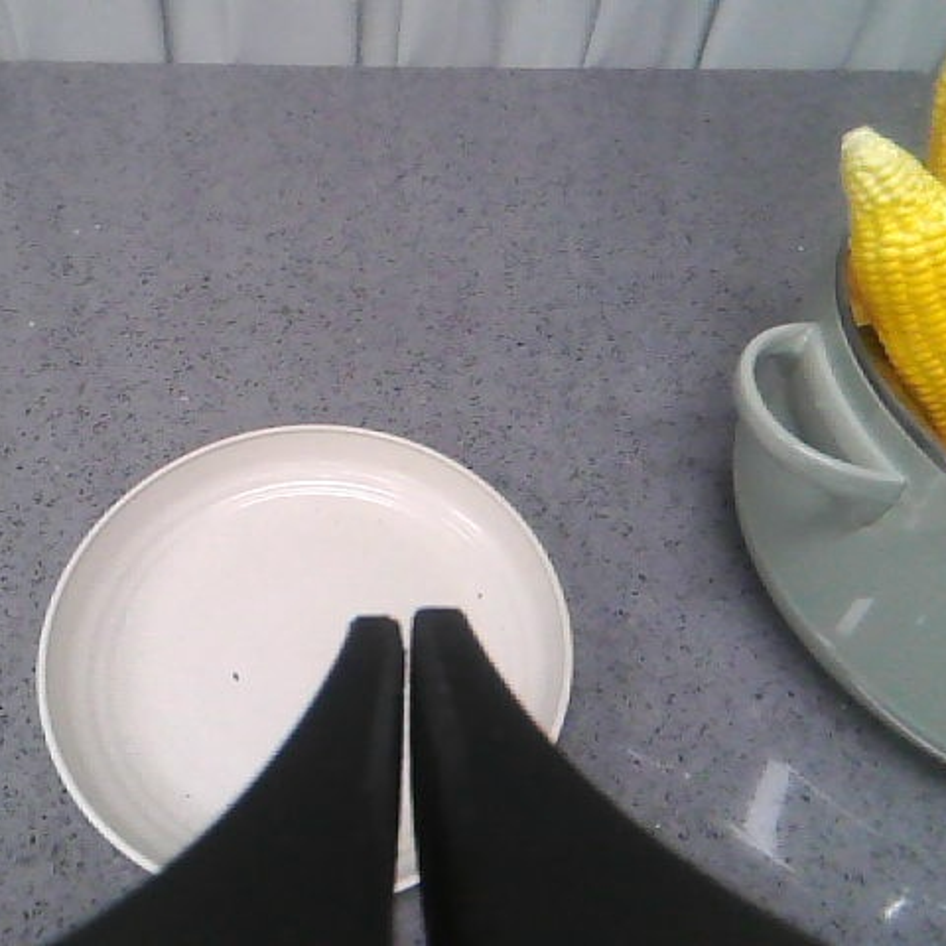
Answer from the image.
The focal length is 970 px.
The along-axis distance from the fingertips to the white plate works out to 24.0 cm.
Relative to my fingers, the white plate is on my left.
